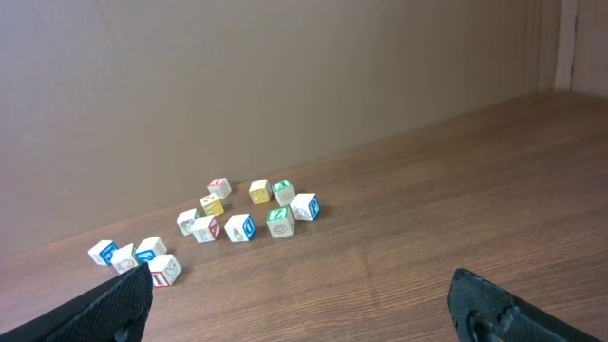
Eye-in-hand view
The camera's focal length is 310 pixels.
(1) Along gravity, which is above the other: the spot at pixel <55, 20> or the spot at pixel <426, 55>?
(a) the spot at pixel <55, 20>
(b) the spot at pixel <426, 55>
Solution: (a) the spot at pixel <55, 20>
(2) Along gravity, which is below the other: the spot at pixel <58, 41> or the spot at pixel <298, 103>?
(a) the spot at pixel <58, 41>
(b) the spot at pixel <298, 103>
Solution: (b) the spot at pixel <298, 103>
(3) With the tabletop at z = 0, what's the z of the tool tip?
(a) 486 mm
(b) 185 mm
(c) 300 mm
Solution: (b) 185 mm
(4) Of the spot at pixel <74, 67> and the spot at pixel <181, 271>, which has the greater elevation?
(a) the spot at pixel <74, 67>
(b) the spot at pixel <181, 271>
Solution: (a) the spot at pixel <74, 67>
